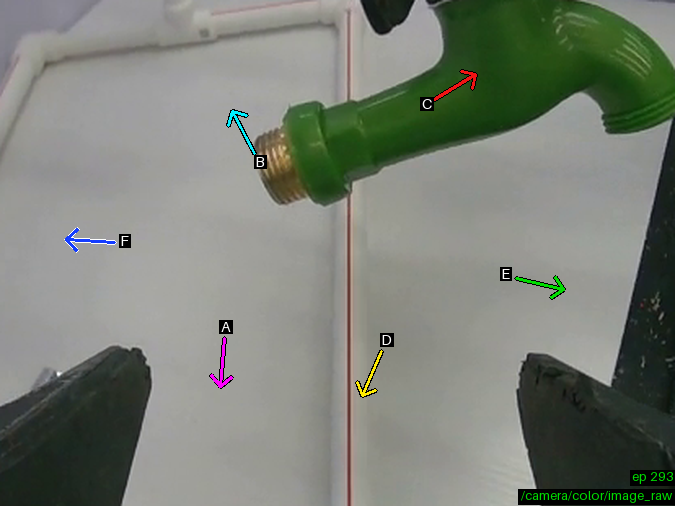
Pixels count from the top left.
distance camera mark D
425 mm

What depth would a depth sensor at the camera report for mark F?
575 mm

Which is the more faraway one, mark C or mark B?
mark B

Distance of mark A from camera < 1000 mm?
yes

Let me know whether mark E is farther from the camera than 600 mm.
no

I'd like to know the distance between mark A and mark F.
226 mm

